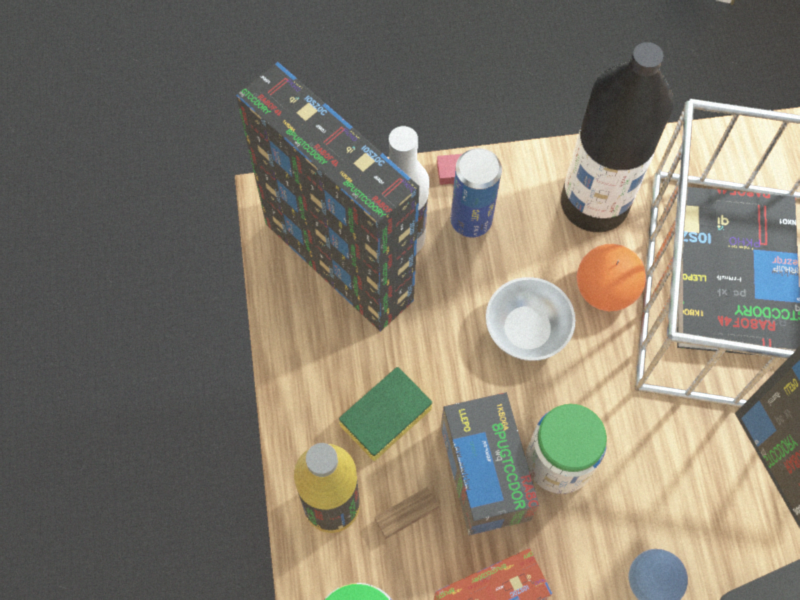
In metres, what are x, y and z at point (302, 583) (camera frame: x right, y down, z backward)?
(-0.107, 0.310, -1.206)

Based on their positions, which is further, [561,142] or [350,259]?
[561,142]

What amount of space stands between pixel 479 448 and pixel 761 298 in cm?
40.0

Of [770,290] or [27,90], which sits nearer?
[770,290]

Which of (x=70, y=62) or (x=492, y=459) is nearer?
(x=492, y=459)

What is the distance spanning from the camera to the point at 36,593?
1920 millimetres

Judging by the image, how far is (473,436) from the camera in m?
1.191

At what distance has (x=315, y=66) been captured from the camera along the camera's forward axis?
7.721 feet

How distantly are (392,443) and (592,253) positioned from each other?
323 mm

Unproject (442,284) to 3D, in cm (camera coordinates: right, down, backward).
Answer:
(5.2, -1.9, -134.7)

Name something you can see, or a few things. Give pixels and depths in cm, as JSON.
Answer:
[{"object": "book", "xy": [740, 269], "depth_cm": 132.5}, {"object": "ball", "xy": [658, 576], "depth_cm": 115.1}]

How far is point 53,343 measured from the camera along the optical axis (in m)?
2.102

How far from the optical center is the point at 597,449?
1.160 metres

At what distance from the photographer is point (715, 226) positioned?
134.7 centimetres

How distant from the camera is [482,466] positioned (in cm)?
117.8

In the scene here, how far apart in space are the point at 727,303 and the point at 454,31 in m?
1.262

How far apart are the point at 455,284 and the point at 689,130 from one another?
1.076 feet

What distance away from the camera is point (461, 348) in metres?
1.314
